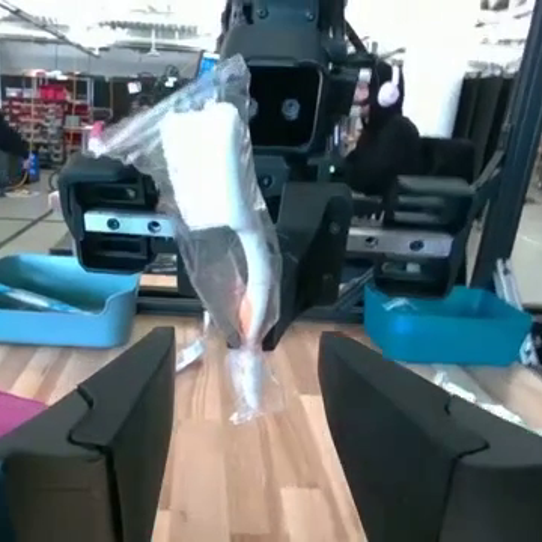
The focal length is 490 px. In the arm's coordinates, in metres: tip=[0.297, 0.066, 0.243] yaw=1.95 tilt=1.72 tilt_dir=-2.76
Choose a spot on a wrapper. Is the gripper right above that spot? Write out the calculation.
Wrapper: at (182, 140)
Spot straight below the gripper: (249, 359)
Offset right in the image ~ -0.015 m
Offset up in the image ~ -0.002 m
Image right, in the arm's axes = (cos(yaw), sin(yaw)) = (cos(1.95), sin(1.95)) = (-0.370, 0.929)
Image up, in the arm's axes = (-sin(yaw), cos(yaw)) = (-0.929, -0.370)
Move = offset right * image right + offset up * image up = -0.015 * (-0.370, 0.929) + (-0.002) * (-0.929, -0.370) = (0.007, -0.013) m
Target = tip + move = (0.297, 0.066) + (0.007, -0.013) = (0.304, 0.053) m
Distance to move = sqrt(0.007**2 + (-0.013)**2) = 0.015 m
Lined up (within 0.02 m)? 0.015 < 0.02, so yes
